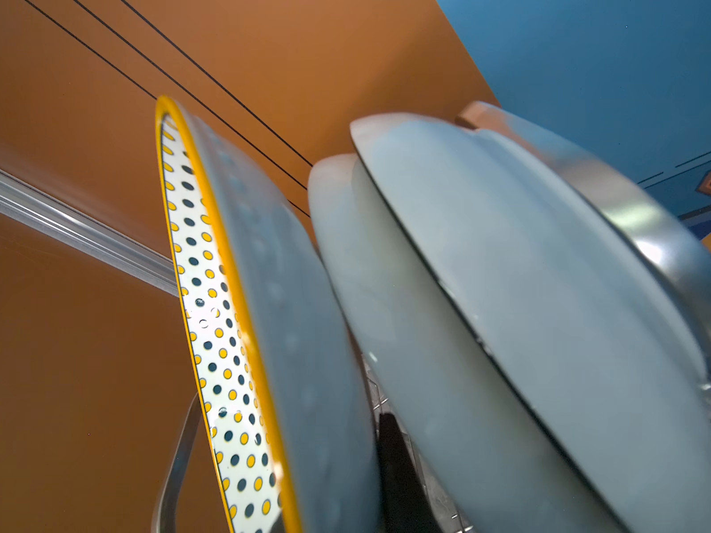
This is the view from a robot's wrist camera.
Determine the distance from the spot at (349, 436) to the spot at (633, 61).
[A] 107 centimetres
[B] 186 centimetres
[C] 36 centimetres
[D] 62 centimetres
C
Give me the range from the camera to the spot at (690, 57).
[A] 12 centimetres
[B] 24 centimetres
B
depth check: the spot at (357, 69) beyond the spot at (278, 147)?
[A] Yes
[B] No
B
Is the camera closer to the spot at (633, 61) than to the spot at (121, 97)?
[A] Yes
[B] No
A
